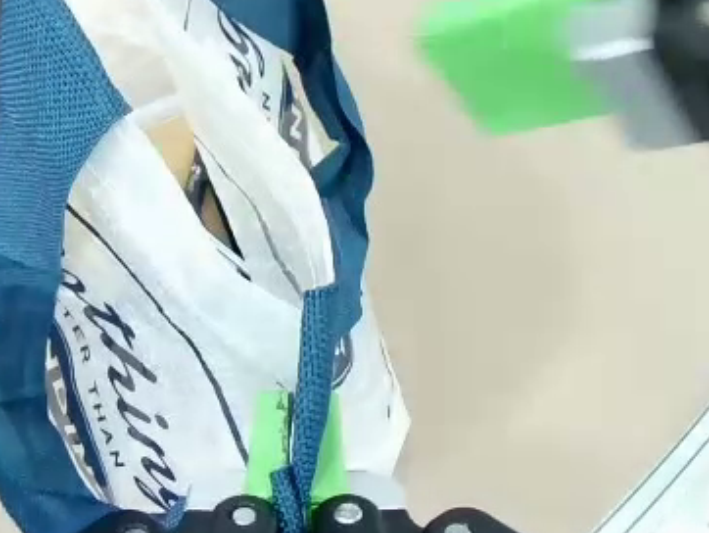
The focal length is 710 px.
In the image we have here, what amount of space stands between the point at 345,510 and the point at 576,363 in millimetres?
418

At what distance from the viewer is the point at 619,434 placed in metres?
0.496

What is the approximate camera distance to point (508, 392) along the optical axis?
1.532 feet

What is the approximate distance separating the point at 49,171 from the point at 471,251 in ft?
1.207

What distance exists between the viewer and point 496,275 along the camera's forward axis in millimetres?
471

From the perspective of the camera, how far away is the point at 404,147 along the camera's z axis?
0.456 metres

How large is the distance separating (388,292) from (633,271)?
0.204m

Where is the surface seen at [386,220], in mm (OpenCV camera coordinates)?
(21, -29, 447)

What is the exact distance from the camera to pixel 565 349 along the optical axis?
19.11 inches

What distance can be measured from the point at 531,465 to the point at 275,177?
1.291 ft

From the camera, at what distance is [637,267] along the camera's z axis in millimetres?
514

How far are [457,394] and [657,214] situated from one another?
22.4 cm

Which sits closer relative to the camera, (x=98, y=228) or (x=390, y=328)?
(x=98, y=228)

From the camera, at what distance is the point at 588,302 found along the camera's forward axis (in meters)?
0.495

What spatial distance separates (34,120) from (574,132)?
1.481 ft

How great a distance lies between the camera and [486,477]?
45.7cm

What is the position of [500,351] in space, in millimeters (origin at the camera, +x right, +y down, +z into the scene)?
(98, 58, 468)

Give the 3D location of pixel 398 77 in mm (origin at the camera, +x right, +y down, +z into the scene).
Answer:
(30, -126, 460)

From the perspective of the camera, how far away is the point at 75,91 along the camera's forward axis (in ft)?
0.391

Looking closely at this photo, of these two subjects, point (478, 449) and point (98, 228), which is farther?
point (478, 449)

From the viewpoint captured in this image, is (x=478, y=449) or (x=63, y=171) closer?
(x=63, y=171)
